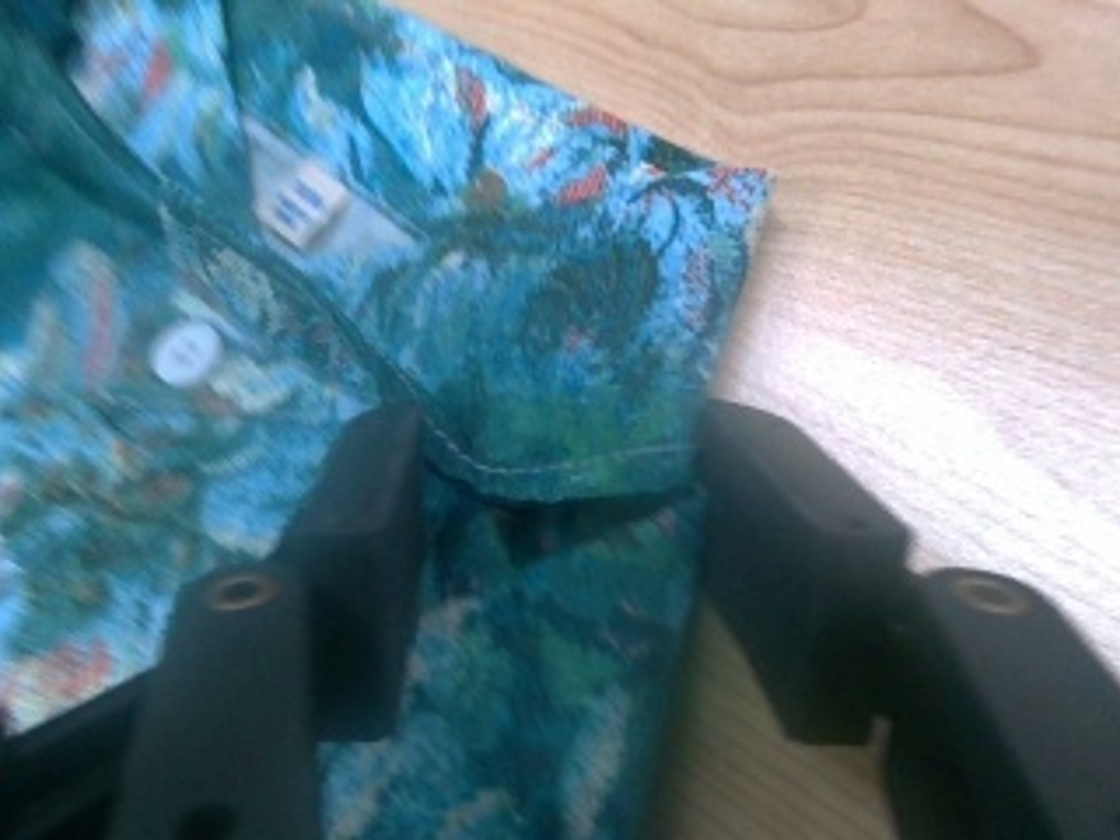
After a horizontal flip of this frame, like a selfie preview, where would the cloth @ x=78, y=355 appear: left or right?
right
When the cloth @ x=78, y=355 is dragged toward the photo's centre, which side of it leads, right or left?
right
